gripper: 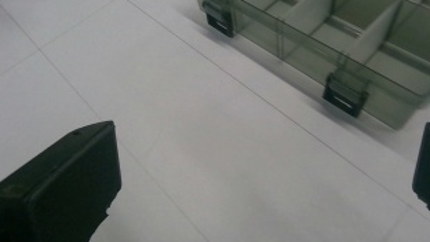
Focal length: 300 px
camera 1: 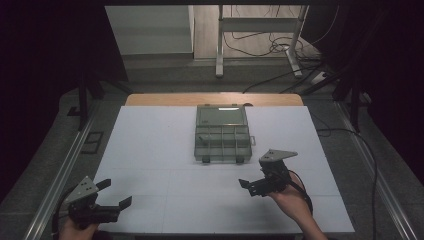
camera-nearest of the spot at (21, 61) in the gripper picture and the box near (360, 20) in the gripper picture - the box near (360, 20) in the gripper picture
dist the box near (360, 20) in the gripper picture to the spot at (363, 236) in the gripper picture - 0.158 metres
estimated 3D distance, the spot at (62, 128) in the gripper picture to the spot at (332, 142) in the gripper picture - 0.196 metres
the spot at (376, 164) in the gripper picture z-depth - 0.176 metres
